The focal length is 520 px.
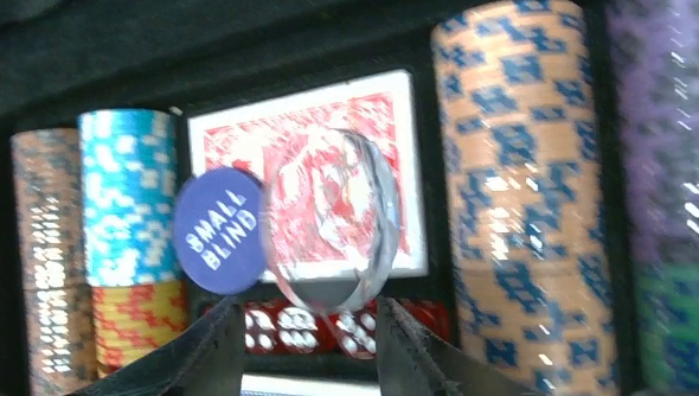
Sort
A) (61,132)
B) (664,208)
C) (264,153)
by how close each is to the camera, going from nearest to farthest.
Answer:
(664,208) → (264,153) → (61,132)

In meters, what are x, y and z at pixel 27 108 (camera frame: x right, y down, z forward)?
(-0.135, -0.038, 0.208)

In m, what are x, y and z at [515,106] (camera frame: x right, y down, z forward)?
(0.041, -0.023, 0.132)

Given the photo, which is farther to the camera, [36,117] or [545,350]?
[36,117]

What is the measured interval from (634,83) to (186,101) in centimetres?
14.9

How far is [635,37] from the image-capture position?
12.7cm

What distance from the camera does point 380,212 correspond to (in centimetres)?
13.8

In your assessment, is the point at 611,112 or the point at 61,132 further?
the point at 61,132

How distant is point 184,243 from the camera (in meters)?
0.196

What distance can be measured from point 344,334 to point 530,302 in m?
0.067

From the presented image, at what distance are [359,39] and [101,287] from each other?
13.3cm

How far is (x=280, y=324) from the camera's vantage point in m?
0.183

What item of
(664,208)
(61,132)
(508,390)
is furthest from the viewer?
(61,132)

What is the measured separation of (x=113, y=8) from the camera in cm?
17.9

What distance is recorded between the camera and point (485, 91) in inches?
5.31

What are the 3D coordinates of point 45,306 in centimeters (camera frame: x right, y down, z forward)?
(-13.0, 4.6, 20.8)

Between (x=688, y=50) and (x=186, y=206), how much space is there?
0.162 meters

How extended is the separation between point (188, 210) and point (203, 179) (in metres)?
0.014

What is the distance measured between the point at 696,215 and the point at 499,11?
0.066 m

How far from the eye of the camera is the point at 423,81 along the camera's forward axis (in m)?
0.164

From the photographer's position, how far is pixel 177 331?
197 mm

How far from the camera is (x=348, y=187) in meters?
0.140

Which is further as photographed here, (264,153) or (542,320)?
(264,153)
